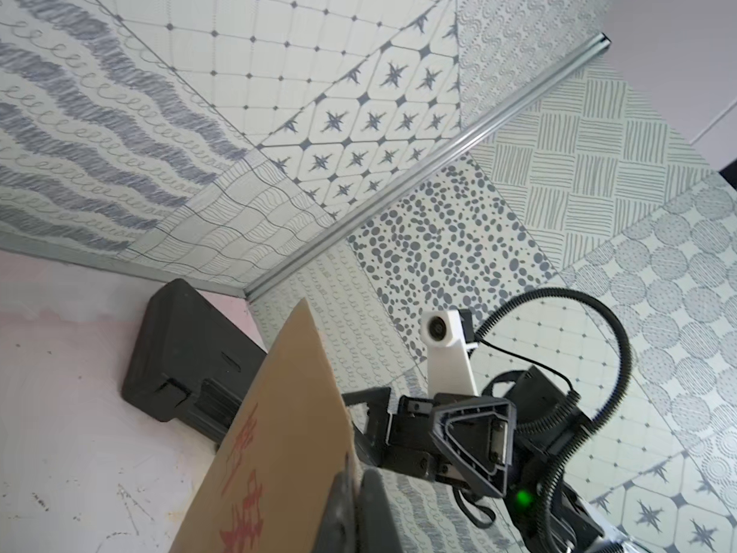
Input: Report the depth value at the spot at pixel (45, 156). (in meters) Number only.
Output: 0.41
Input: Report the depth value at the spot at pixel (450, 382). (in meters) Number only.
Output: 0.38
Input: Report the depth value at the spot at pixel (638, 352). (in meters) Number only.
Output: 0.77
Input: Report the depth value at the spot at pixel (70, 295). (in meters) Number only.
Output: 0.48
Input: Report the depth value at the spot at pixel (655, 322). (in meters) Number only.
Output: 0.77
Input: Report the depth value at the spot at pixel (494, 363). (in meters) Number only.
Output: 0.84
